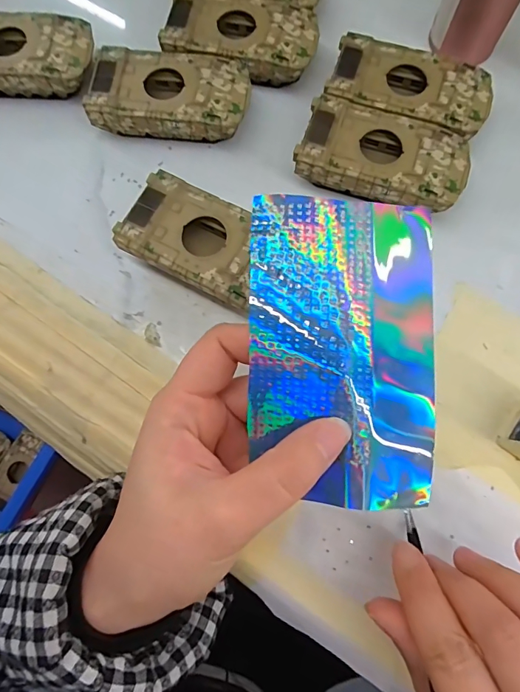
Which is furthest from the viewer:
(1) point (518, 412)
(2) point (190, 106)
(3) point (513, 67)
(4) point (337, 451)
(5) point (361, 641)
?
(3) point (513, 67)

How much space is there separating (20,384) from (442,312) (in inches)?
9.46

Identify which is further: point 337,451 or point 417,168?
point 417,168

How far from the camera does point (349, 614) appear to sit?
0.20m

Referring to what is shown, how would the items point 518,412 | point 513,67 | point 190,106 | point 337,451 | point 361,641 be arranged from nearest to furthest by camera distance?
1. point 337,451
2. point 361,641
3. point 518,412
4. point 190,106
5. point 513,67

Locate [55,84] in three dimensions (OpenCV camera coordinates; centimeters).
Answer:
(-13.0, -16.6, 26.3)

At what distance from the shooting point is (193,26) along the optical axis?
264mm

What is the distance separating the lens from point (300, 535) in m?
0.21

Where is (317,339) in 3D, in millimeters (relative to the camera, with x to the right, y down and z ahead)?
(23, -2, 164)

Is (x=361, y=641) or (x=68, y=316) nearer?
(x=361, y=641)

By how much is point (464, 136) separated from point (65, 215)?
0.25 meters

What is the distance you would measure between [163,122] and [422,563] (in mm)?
273

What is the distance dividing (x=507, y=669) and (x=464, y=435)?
10.5 cm

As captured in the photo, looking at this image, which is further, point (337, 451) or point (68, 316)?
point (68, 316)

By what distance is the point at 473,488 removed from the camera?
215 millimetres

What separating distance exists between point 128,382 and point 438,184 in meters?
0.21

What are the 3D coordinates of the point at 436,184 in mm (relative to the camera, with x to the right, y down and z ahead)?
(100, -92, 235)

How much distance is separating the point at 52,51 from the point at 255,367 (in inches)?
9.94

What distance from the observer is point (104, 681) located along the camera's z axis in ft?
0.53

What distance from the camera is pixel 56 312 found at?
9.32 inches

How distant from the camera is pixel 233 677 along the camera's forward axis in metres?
0.31

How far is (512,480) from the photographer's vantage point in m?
0.21

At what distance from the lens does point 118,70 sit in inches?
9.99
